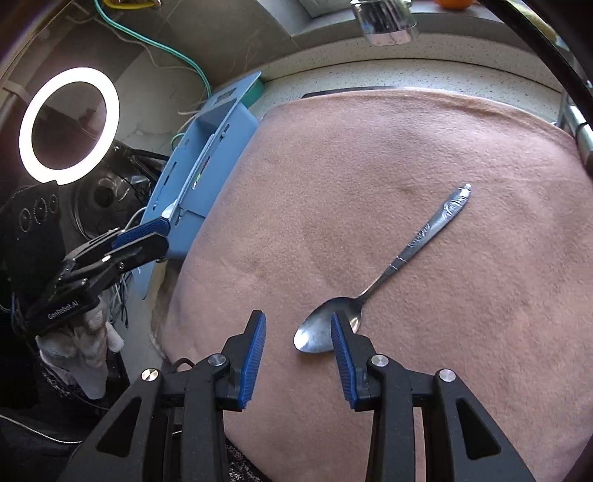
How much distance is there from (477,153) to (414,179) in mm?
61

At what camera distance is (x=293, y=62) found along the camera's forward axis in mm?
345

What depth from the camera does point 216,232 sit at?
26.6cm

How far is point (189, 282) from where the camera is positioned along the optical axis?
0.887 feet

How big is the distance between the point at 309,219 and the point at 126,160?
1.662 feet

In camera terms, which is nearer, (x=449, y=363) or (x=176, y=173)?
(x=449, y=363)

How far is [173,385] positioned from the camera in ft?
0.220

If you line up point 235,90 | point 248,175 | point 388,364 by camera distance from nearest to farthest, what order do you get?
point 388,364 < point 248,175 < point 235,90

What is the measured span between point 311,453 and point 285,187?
243mm

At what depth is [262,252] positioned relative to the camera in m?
0.216

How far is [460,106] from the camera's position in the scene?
132 millimetres

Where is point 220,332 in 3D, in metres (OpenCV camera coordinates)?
(-0.080, 0.077, 0.218)

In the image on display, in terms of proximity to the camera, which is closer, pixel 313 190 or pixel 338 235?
pixel 338 235

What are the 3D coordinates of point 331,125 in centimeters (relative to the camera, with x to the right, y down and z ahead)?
(3.6, -14.1, 21.3)

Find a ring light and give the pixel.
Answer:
[69,124]

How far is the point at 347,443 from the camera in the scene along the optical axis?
119 mm

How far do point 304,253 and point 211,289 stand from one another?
0.121 metres

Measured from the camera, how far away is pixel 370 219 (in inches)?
6.41
